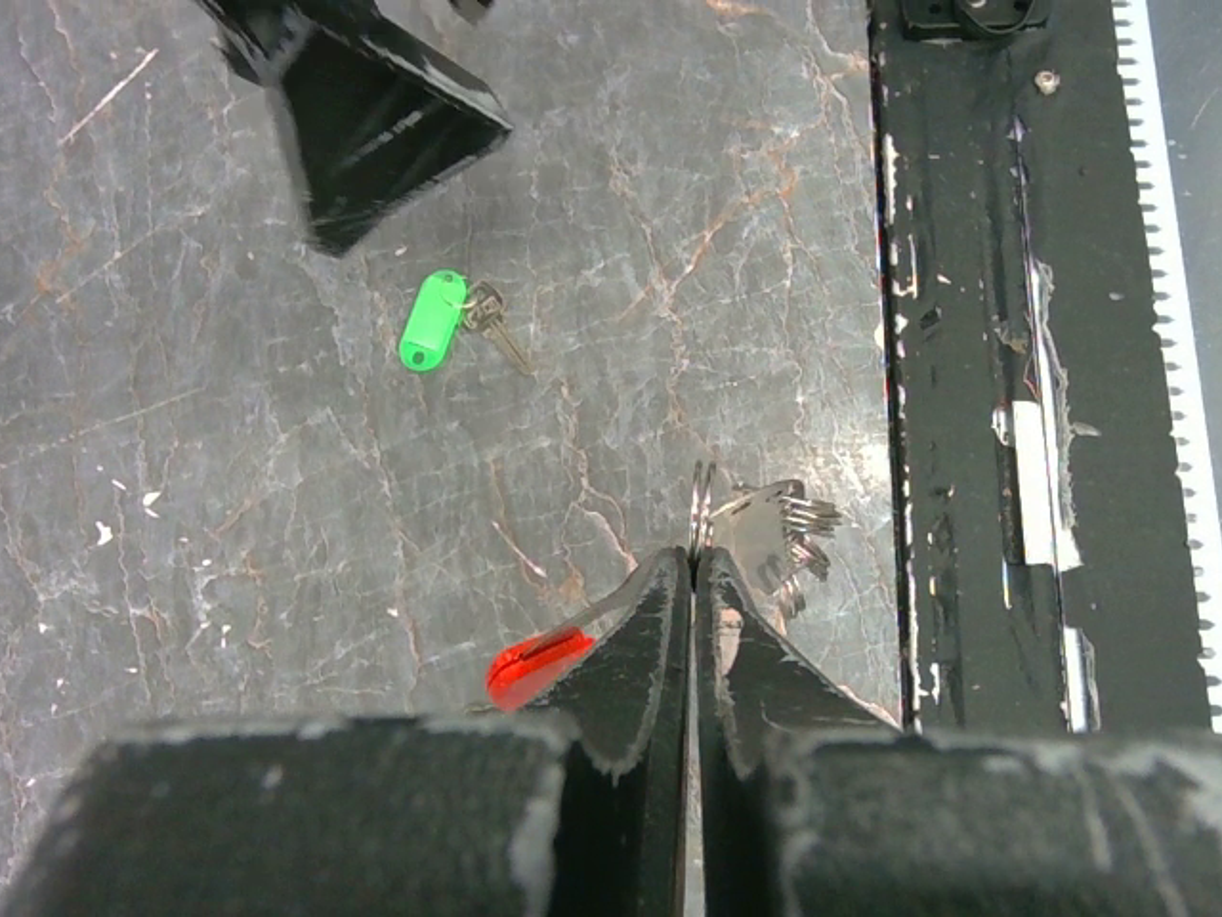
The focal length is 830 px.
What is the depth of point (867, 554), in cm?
34.4
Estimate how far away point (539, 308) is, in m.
0.379
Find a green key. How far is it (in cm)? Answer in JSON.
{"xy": [436, 314], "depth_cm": 37.7}
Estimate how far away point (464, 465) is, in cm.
36.4
